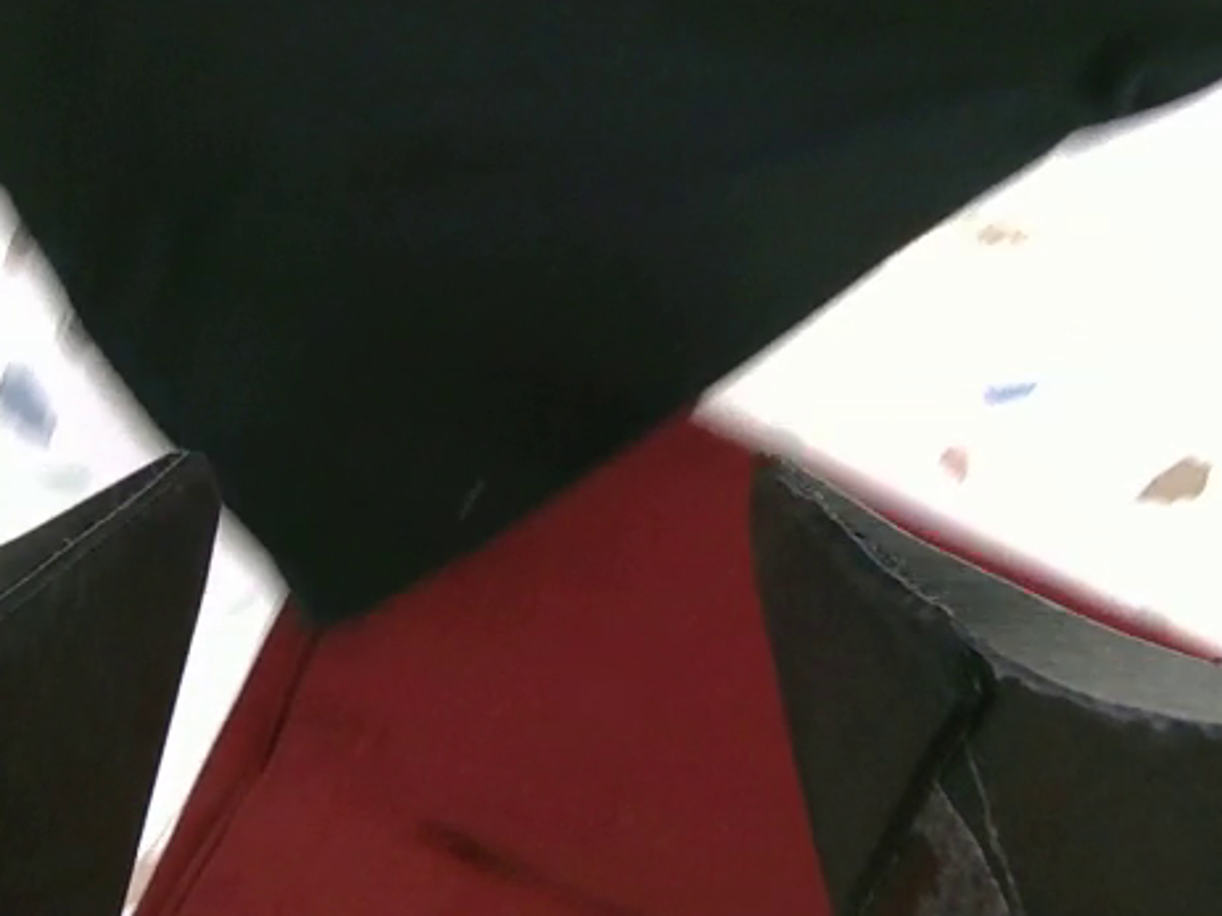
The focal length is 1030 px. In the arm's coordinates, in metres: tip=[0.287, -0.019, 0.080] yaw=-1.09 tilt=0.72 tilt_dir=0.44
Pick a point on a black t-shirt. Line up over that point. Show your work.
Black t-shirt: at (444, 48)
Going straight down, the gripper lands at: (478, 384)
Gap right in the picture: about -0.006 m
Gap up in the picture: about 0.068 m
Picture right, in the arm's axes = (cos(yaw), sin(yaw)) = (cos(-1.09), sin(-1.09)) = (0.462, -0.887)
Picture up, in the arm's axes = (-sin(yaw), cos(yaw)) = (0.887, 0.462)
Move = gap right * picture right + gap up * picture up = -0.006 * (0.462, -0.887) + 0.068 * (0.887, 0.462) = (0.058, 0.037) m
Target = tip + move = (0.287, -0.019) + (0.058, 0.037) = (0.345, 0.018) m
Distance to move = sqrt(0.058^2 + 0.037^2) = 0.069 m
Lined up before the move (within 0.02 m)? 0.069 >= 0.02, so no
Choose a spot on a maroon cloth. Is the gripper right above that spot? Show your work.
Maroon cloth: at (537, 745)
Going straight down, the gripper lands at: (478, 384)
Gap right in the picture: about 0.013 m
Gap up in the picture: about -0.083 m
Picture right, in the arm's axes = (cos(yaw), sin(yaw)) = (cos(-1.09), sin(-1.09)) = (0.462, -0.887)
Picture up, in the arm's axes = (-sin(yaw), cos(yaw)) = (0.887, 0.462)
Move = gap right * picture right + gap up * picture up = 0.013 * (0.462, -0.887) + (-0.083) * (0.887, 0.462) = (-0.068, -0.050) m
Target = tip + move = (0.287, -0.019) + (-0.068, -0.050) = (0.219, -0.069) m
Distance to move = sqrt((-0.068)^2 + (-0.050)^2) = 0.084 m
Lined up (within 0.02 m)? 0.084 >= 0.02, so no
